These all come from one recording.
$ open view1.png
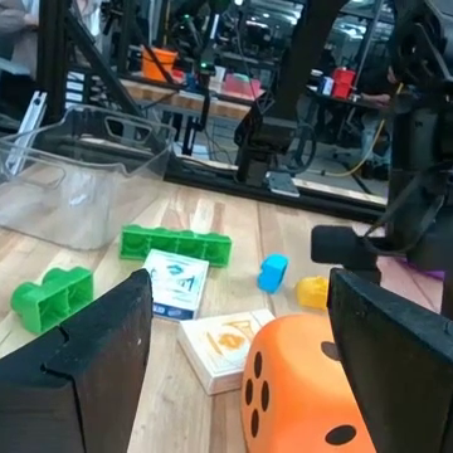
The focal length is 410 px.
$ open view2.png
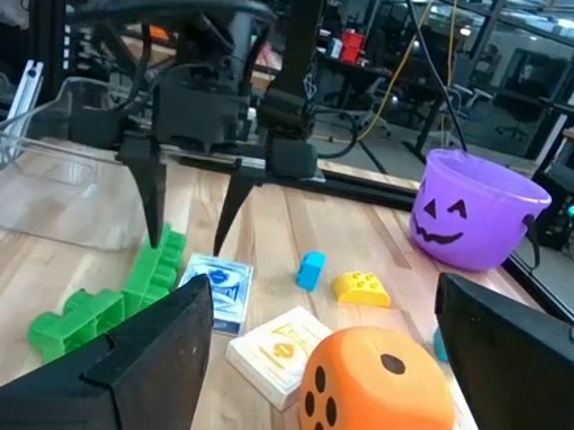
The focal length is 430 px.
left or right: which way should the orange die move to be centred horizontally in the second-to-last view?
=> Left
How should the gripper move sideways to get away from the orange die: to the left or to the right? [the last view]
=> Left
